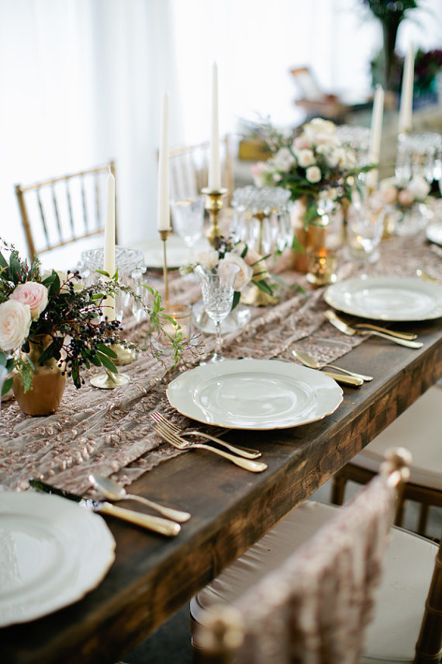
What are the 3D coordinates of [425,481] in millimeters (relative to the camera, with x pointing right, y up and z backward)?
(466, -341, -1484)

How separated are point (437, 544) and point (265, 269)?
2.26ft

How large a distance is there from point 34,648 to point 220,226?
155cm

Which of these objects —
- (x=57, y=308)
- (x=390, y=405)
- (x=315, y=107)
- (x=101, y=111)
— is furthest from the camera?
(x=315, y=107)

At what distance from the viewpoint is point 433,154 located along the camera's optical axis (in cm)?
216

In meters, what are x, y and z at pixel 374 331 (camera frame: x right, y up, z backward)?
(0.33, 0.00, -1.41)

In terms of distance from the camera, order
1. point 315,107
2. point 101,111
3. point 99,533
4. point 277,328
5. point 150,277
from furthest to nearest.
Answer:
point 315,107 > point 101,111 > point 150,277 > point 277,328 > point 99,533

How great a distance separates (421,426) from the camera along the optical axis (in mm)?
1647

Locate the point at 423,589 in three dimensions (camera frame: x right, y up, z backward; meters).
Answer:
(0.36, -0.46, -1.16)

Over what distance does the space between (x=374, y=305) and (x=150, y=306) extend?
56 cm

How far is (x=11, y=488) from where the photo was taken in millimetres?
886

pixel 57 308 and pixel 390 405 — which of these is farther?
pixel 390 405

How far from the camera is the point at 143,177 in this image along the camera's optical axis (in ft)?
11.8

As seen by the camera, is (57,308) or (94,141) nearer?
(57,308)

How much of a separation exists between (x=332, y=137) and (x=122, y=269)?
0.77 metres

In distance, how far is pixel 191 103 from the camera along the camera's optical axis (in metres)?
3.87

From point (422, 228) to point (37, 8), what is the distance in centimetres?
187

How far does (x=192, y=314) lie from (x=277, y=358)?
0.74 feet

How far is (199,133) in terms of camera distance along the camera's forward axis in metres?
3.99

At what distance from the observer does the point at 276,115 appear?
471 centimetres

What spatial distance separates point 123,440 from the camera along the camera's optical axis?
1.01 meters

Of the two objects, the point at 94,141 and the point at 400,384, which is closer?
the point at 400,384

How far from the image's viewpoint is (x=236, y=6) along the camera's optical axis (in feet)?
13.4
